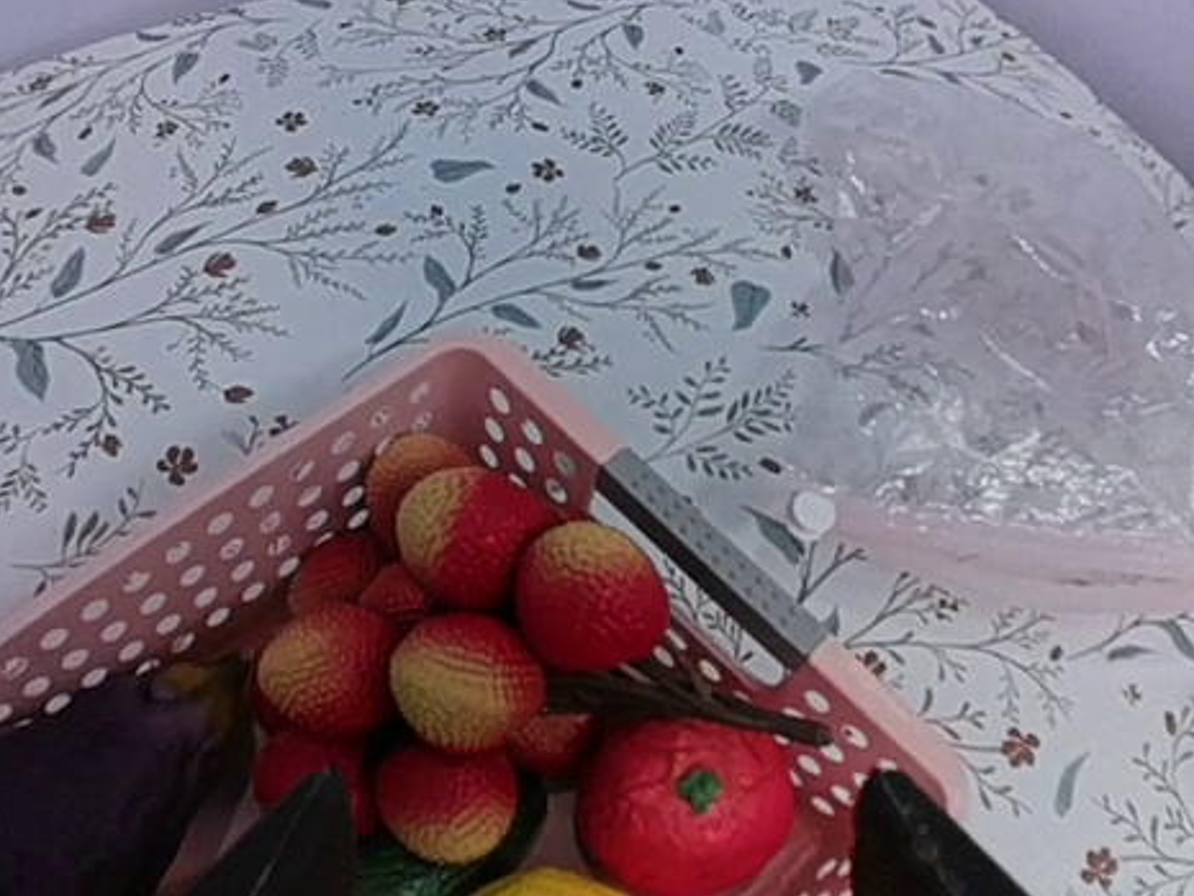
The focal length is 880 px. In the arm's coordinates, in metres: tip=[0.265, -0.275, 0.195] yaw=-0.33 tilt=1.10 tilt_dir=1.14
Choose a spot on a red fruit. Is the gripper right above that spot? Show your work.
Red fruit: at (594, 607)
Spot straight below the gripper: (508, 884)
Error right in the image ≈ 0.014 m
Error up in the image ≈ 0.062 m
Image right, in the arm's axes = (cos(yaw), sin(yaw)) = (cos(-0.33), sin(-0.33)) = (0.946, -0.324)
Image up, in the arm's axes = (-sin(yaw), cos(yaw)) = (0.324, 0.946)
Move = error right · image right + error up · image up = 0.014 · (0.946, -0.324) + 0.062 · (0.324, 0.946) = (0.033, 0.054) m
New position = tip + move = (0.265, -0.275) + (0.033, 0.054) = (0.298, -0.221) m
Distance to move = √(0.033² + 0.054²) = 0.063 m
Lined up (within 0.02 m)? 0.063 ≥ 0.02, so no
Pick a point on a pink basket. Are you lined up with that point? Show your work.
Pink basket: at (193, 586)
Spot straight below the gripper: (508, 884)
Error right in the image ≈ -0.099 m
Error up in the image ≈ 0.078 m
Image right, in the arm's axes = (cos(yaw), sin(yaw)) = (cos(-0.33), sin(-0.33)) = (0.946, -0.324)
Image up, in the arm's axes = (-sin(yaw), cos(yaw)) = (0.324, 0.946)
Move = error right · image right + error up · image up = -0.099 · (0.946, -0.324) + 0.078 · (0.324, 0.946) = (-0.068, 0.106) m
New position = tip + move = (0.265, -0.275) + (-0.068, 0.106) = (0.197, -0.169) m
Distance to move = √((-0.068)² + 0.106²) = 0.126 m
Lined up (within 0.02 m)? 0.126 ≥ 0.02, so no
